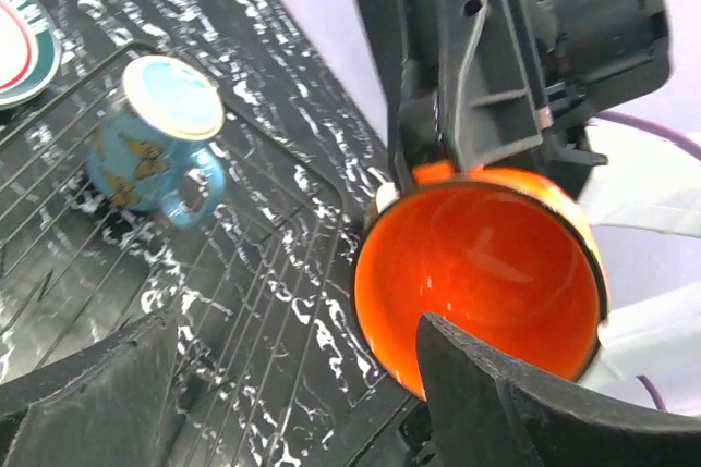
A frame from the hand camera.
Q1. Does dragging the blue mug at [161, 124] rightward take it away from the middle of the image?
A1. no

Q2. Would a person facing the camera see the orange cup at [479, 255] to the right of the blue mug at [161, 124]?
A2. no

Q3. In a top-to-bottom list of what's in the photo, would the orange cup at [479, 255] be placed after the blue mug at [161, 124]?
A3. yes

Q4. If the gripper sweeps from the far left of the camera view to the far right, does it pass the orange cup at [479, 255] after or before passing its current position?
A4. after

